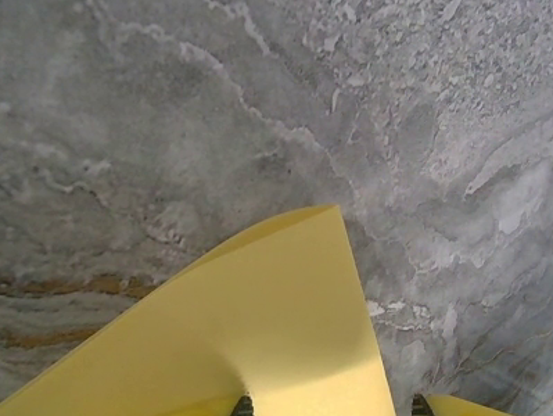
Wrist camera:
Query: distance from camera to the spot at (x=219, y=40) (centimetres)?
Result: I'd estimate 7.2 centimetres.
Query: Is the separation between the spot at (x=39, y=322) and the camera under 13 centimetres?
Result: Yes.
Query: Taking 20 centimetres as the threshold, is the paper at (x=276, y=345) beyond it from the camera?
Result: No.
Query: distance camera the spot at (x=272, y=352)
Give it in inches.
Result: 3.6 inches.
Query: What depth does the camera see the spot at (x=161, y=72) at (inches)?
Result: The depth is 2.7 inches.
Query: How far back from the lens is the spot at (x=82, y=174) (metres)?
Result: I'd say 0.066 metres.
